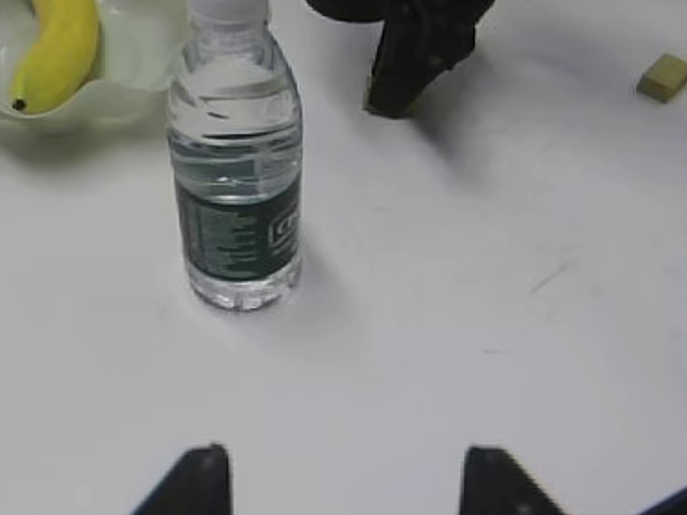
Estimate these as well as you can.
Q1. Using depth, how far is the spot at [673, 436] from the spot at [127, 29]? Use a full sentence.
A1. The estimated distance from the spot at [127, 29] to the spot at [673, 436] is 41 cm.

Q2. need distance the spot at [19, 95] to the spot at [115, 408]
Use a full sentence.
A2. Measured point to point, the spot at [19, 95] and the spot at [115, 408] are 18 cm apart.

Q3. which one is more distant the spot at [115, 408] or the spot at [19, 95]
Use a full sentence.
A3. Between the spot at [115, 408] and the spot at [19, 95], the one lying at greater depth is the spot at [19, 95].

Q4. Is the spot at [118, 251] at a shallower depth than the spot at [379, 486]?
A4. No.

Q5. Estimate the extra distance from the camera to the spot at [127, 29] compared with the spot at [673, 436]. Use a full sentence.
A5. Seen from the camera, the spot at [127, 29] lies further off than the spot at [673, 436] by about 18 cm.

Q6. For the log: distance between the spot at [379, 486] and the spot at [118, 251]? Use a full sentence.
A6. The vector from the spot at [379, 486] to the spot at [118, 251] has a length of 19 cm.

